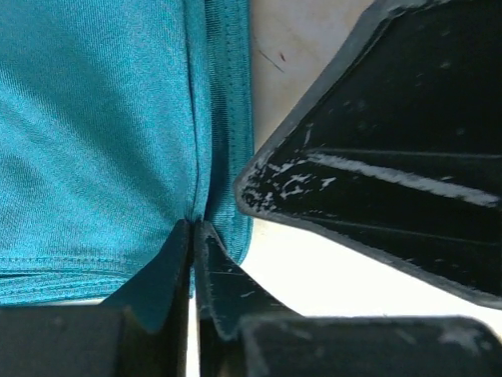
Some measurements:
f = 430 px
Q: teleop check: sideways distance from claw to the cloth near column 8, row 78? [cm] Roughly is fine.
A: Left by 6 centimetres
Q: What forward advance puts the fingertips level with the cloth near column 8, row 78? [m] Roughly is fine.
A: 0.03 metres
